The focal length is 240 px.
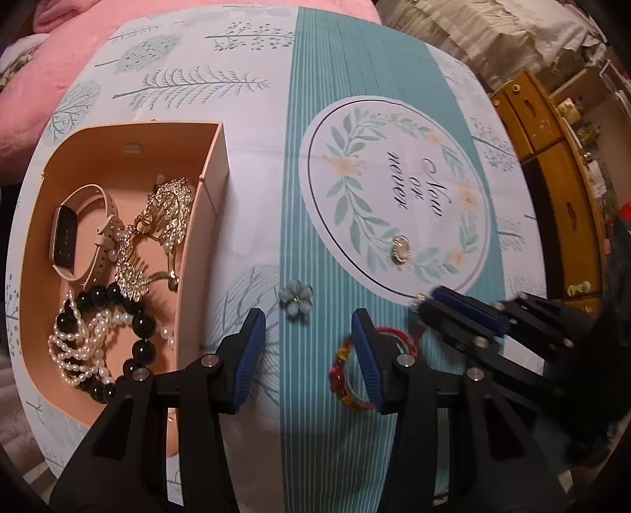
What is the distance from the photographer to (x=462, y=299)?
129 millimetres

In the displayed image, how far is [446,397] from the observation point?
2.43 inches

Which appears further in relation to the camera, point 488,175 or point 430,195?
point 488,175

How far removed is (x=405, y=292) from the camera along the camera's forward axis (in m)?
0.17

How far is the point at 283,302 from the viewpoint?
0.15 metres

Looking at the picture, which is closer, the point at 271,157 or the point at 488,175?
the point at 271,157

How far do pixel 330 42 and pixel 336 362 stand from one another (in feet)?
1.10

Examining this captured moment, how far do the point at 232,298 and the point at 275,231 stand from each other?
50mm

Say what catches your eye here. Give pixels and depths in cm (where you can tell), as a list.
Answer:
- peach cardboard box [205,205]: 11.5 cm
- tangled pearl strand [79,347]
- pink-strapped smartwatch [65,236]
- round pearl-faced brooch [400,249]: 16.9 cm
- black bead bracelet [138,327]
- gold rhinestone hair comb [165,213]: 11.1 cm

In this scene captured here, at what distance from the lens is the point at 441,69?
0.27 metres

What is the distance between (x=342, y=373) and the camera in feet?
0.45

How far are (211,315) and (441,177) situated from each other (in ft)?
0.74

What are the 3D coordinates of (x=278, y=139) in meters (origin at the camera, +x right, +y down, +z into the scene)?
(-0.024, -0.083, 0.171)

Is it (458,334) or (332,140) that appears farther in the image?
(332,140)

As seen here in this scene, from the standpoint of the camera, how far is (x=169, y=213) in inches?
4.38

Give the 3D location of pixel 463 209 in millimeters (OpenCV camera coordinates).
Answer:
(151, -38, 201)

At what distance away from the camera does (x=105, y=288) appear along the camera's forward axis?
0.373ft

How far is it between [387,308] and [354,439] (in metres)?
0.10
